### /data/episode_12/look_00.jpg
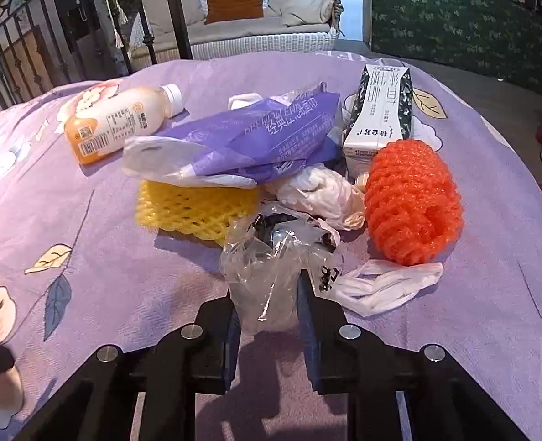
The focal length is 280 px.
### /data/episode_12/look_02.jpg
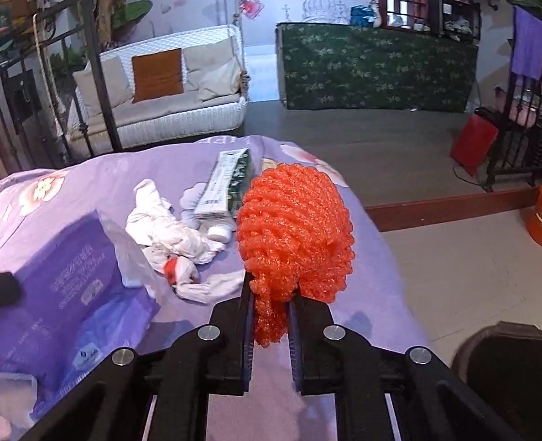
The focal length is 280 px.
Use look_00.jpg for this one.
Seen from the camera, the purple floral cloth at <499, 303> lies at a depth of 12.4 centimeters.
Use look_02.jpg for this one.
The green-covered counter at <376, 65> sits 193.4 centimeters from the camera.
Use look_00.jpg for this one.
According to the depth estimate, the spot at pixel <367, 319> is 14.5 centimeters from the camera.
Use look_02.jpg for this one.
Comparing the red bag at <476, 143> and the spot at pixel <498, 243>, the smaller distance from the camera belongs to the spot at pixel <498, 243>.
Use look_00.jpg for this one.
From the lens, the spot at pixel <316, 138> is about 17.3 centimeters away.
